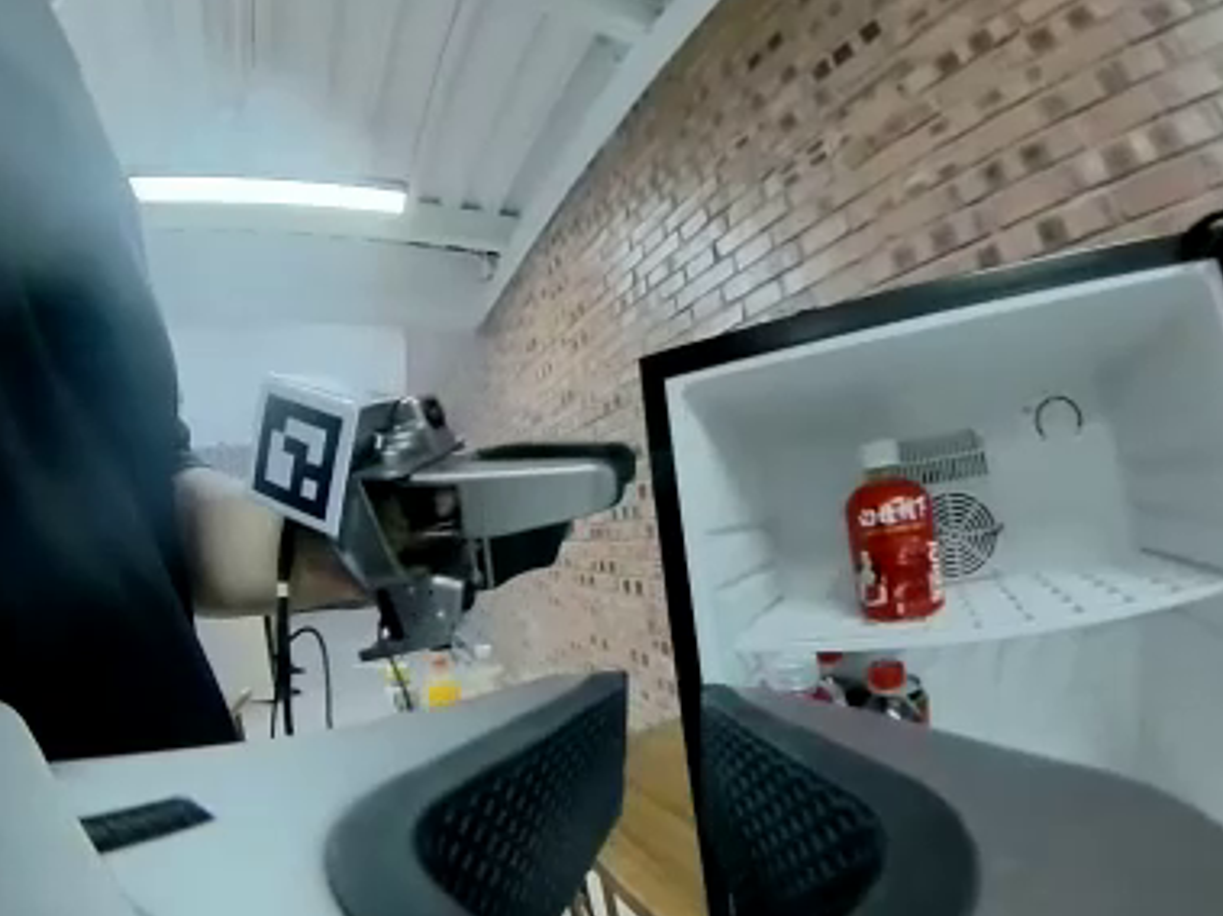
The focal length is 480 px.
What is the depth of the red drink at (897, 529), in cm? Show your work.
Real span ~ 6.9 cm
Endpoints: (846, 534), (933, 527)
Apparent span = sqrt((933 - 846)**2 + (534 - 527)**2) = 87 px
Depth = focal length * real span / apparent span = 480 * 6.9 / 87 = 38.1 cm
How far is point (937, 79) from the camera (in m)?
0.691
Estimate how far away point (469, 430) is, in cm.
344.5
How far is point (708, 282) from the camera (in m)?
1.227
